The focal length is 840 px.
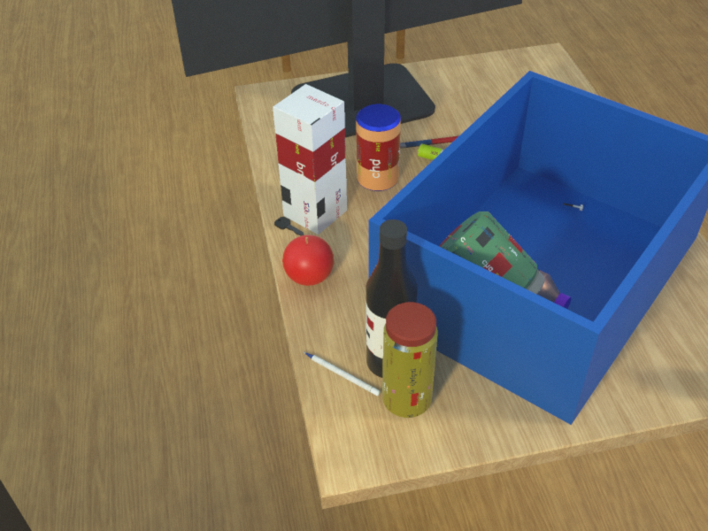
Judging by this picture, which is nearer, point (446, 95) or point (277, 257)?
point (277, 257)

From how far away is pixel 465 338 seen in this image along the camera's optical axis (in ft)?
3.39

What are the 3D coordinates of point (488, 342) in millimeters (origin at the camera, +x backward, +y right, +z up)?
(-1009, 162, -93)

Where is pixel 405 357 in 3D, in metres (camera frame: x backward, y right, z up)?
(-0.926, 0.057, -0.101)

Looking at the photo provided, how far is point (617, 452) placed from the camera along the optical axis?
1.74 metres

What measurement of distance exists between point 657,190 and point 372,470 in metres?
0.59

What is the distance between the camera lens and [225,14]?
4.136ft

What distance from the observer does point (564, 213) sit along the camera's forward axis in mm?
1262

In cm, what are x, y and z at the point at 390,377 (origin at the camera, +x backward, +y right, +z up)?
(-96.7, 4.2, -12.9)

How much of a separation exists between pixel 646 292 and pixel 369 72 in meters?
0.60

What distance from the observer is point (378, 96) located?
4.718 ft

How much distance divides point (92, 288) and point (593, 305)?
1.36 metres

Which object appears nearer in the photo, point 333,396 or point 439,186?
point 333,396

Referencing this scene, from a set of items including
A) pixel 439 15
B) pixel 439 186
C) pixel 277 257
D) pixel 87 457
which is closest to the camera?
pixel 439 186

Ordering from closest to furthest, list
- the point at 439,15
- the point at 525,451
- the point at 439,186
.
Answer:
the point at 525,451 < the point at 439,186 < the point at 439,15

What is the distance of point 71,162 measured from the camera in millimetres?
2431

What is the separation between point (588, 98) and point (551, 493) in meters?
0.85

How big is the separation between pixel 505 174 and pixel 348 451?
0.54m

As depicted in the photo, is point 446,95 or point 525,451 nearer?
point 525,451

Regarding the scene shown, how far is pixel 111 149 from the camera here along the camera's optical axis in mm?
2472

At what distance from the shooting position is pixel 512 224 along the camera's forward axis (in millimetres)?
1247

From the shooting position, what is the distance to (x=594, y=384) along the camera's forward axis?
1017 mm

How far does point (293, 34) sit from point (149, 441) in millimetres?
923
